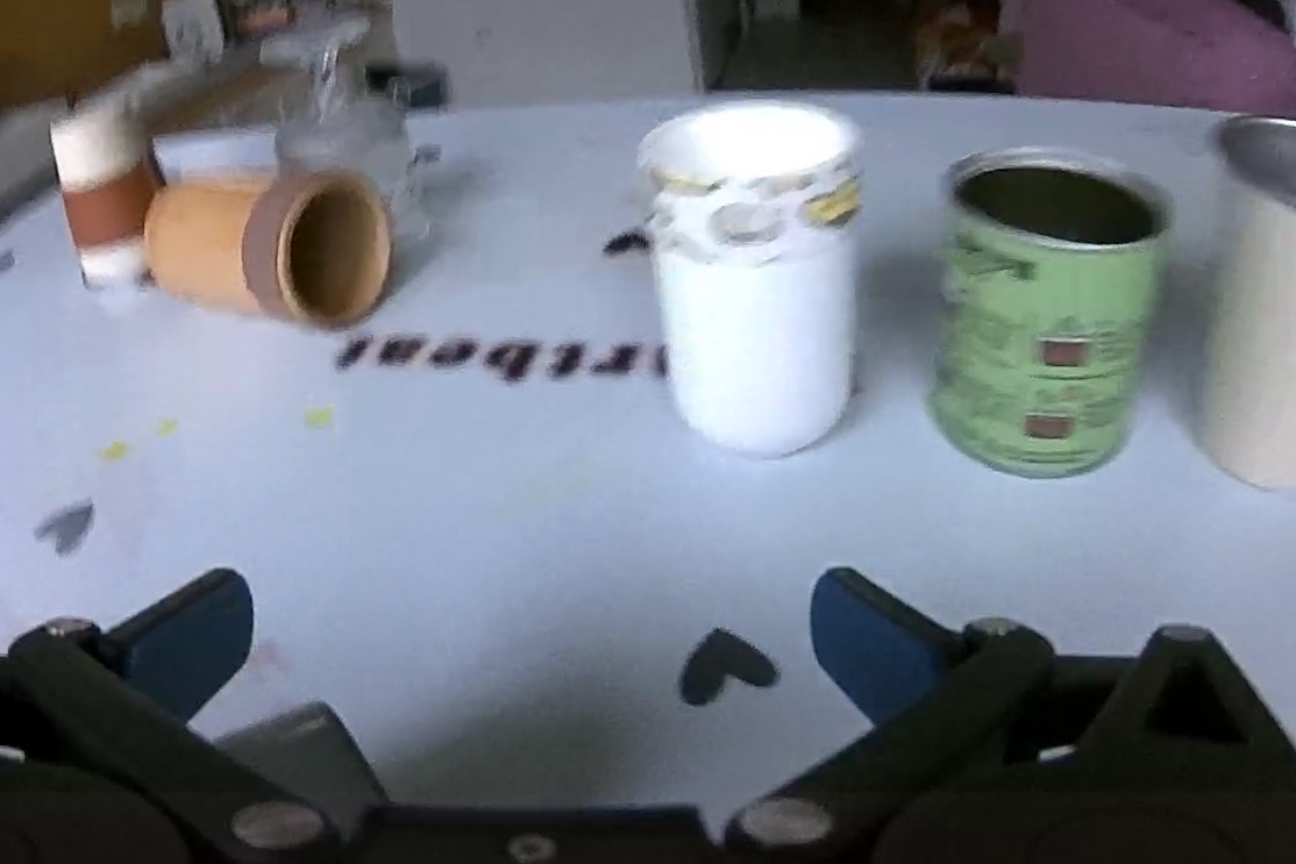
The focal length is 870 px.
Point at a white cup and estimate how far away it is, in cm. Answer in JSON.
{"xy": [760, 283], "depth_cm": 22.3}
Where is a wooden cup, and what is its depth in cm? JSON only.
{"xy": [277, 248], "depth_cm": 34.2}
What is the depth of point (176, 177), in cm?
66.0
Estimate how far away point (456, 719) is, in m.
0.20
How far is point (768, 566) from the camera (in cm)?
22.9
